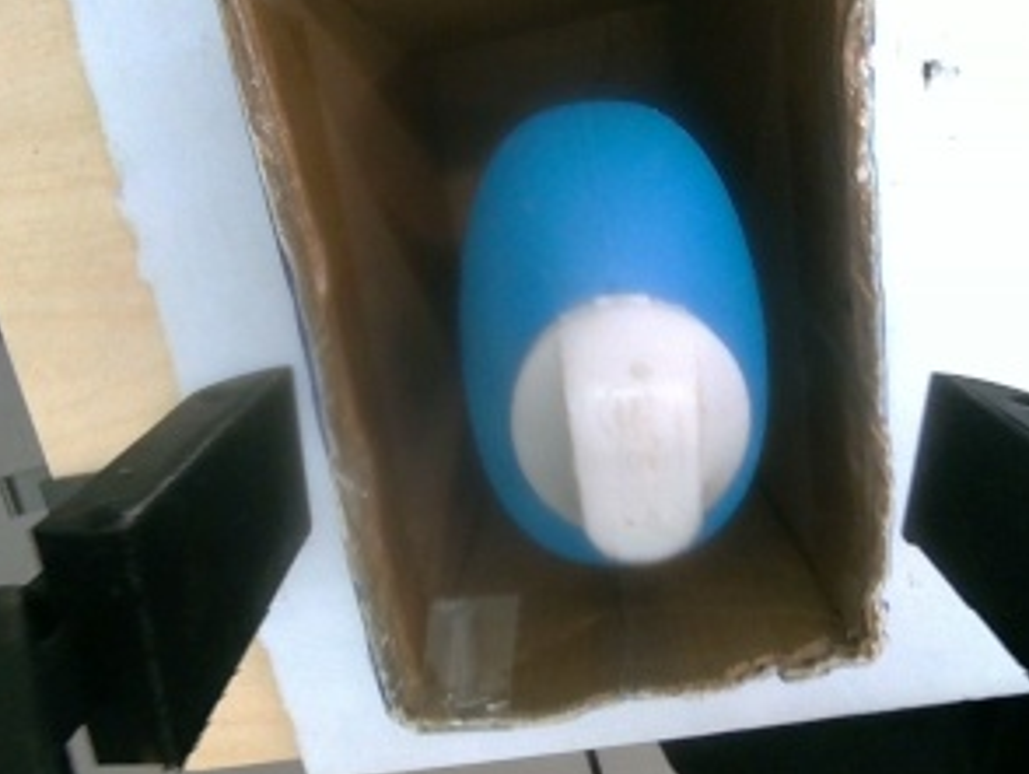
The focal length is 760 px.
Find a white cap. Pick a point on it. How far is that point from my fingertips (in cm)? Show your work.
Where the fingertips would meet: at (600, 399), depth ≈ 11.2 cm
White cap: at (631, 411), depth ≈ 9.4 cm
Forward = object depth - fingertip depth = 9.4 - 11.2 = -1.8 cm
Right of the fingertips ≈ 0.2 cm
Down from the fingertips ≈ 0.1 cm
Straight-line distance = √(forward² + right² + down²) = √((-1.8)² + 0.2² + 0.1²) = 1.8 cm
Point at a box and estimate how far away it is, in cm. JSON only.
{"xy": [393, 113], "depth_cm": 21.1}
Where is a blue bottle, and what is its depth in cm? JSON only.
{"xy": [610, 316], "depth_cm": 9.4}
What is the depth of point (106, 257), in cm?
31.6
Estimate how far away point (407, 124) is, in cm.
22.6
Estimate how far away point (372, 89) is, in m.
0.191
